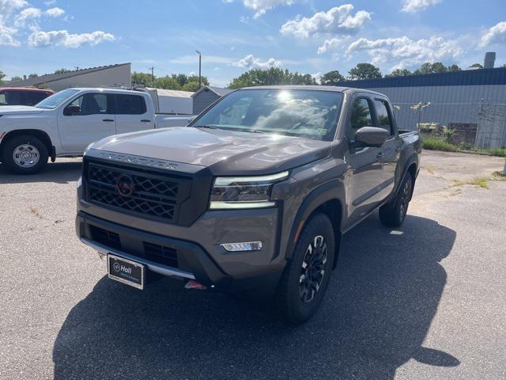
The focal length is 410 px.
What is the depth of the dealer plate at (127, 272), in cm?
281.1
